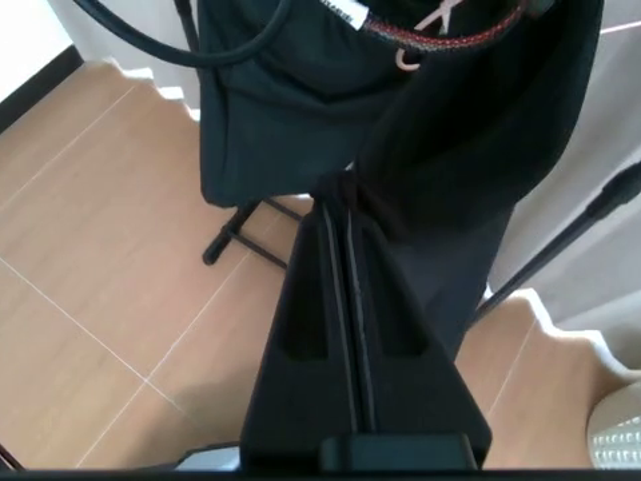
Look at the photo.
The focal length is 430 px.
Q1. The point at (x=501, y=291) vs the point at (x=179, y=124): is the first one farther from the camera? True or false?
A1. False.

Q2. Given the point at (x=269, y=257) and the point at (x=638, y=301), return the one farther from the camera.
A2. It's the point at (x=269, y=257).

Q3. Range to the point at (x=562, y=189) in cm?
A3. Roughly 85.7 centimeters.

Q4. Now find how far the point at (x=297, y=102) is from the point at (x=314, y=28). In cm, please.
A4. ~12.0 centimeters

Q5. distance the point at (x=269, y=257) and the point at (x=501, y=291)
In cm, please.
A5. Approximately 71.1 centimeters.

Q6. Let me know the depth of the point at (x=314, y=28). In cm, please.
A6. The camera is 46.2 centimeters from the point at (x=314, y=28).

